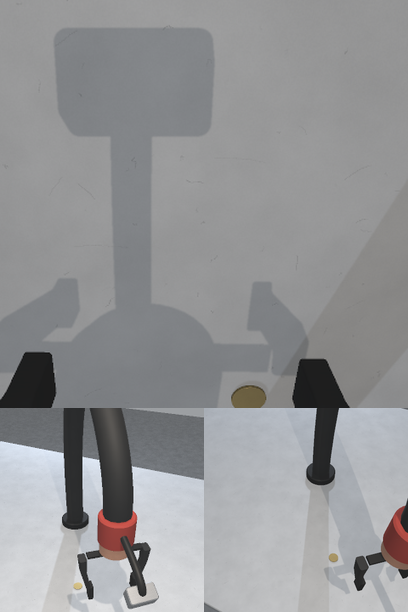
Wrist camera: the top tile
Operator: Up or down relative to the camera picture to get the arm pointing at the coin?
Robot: It's down.
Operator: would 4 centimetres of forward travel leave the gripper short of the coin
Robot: Yes
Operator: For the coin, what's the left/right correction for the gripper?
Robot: Should be 5 centimetres right.
